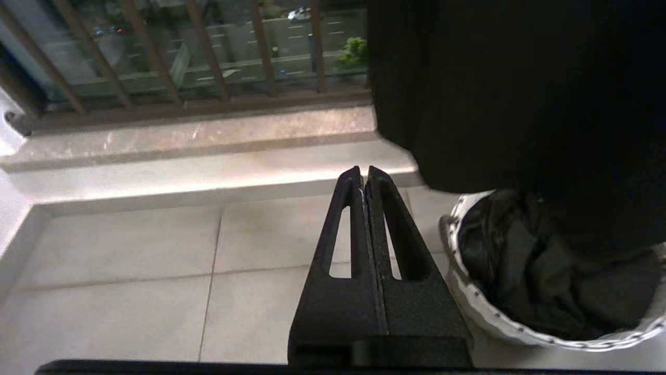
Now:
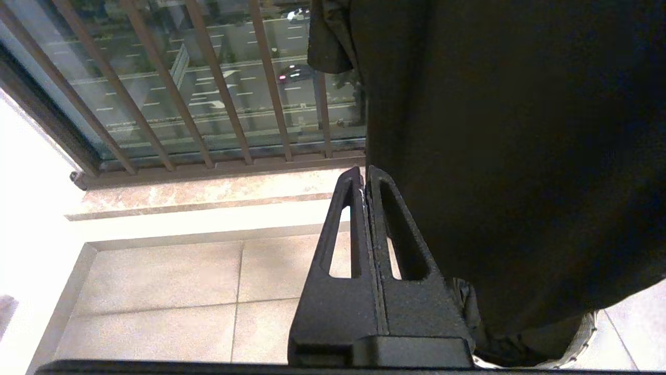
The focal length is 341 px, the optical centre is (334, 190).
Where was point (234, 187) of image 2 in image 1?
[208, 130]
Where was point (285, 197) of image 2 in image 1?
[269, 141]
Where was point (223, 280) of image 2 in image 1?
[196, 249]
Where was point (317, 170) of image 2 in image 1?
[308, 110]
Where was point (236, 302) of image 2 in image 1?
[211, 273]
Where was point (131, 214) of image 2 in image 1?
[82, 164]
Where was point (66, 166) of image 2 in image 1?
[3, 106]
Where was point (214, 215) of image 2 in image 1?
[186, 169]
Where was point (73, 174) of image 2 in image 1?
[9, 114]
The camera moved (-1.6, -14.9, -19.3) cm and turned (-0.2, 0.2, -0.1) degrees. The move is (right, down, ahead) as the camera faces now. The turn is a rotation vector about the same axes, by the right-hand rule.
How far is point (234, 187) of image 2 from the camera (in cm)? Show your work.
Same point in image 1: (208, 130)
Lens distortion: small
Without the rotation = (208, 130) rotated by (0.2, -0.2, 0.1) degrees = (207, 128)
Parallax in y = 128 - 187 = -59 px
Pixels from centre = 128 - 190 = -62 px
Depth = (focal length * move down - pixels from centre * move ahead) / parallax = (341 * (-14.9) - (-62) * (-19.3)) / (-59) = (-5080.9 - 1196.6) / (-59) = -6277.5 / (-59) = 106.4 cm
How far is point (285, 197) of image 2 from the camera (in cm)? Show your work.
Same point in image 1: (269, 141)
Lens distortion: small
Without the rotation = (269, 141) rotated by (0.2, -0.2, 0.1) degrees = (268, 140)
Parallax in y = 140 - 197 = -57 px
Pixels from centre = 140 - 190 = -50 px
Depth = (focal length * move down - pixels from centre * move ahead) / parallax = (341 * (-14.9) - (-50) * (-19.3)) / (-57) = (-5080.9 - 965) / (-57) = -6045.9 / (-57) = 106.1 cm
